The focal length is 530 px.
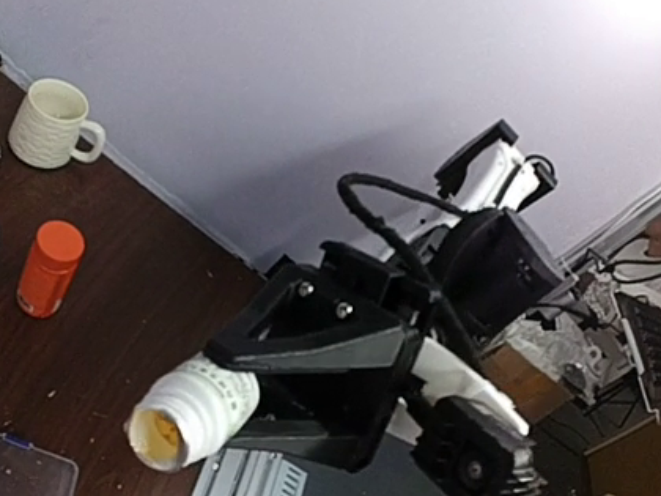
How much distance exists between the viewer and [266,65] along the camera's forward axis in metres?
0.710

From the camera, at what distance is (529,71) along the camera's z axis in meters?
0.636

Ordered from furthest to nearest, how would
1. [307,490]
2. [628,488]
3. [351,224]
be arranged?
[628,488] → [351,224] → [307,490]

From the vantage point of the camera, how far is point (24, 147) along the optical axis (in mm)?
633

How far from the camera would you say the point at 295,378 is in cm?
24.3

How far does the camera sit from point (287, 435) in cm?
19.7

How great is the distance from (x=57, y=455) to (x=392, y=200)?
531 millimetres

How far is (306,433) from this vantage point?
8.03 inches

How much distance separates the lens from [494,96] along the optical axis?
0.664 metres

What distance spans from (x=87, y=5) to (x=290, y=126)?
380mm

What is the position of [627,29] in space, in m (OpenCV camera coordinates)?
(0.372, -0.295, 0.573)

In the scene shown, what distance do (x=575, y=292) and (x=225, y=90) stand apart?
0.605 m

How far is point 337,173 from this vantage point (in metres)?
0.771

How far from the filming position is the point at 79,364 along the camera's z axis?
1.741 feet

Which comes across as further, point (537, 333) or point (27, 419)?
point (537, 333)

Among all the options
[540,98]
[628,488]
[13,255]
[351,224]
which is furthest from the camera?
[628,488]

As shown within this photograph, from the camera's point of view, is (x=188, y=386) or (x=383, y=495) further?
(x=383, y=495)

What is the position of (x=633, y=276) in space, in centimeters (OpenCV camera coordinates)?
(44.7, 3.3, 69.5)

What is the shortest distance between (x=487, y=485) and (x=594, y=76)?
61.3cm

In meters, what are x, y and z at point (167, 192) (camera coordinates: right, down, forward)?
(-0.253, -0.088, 0.799)

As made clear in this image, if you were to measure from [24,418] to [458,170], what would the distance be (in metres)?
0.517

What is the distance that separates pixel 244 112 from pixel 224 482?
50.1 cm
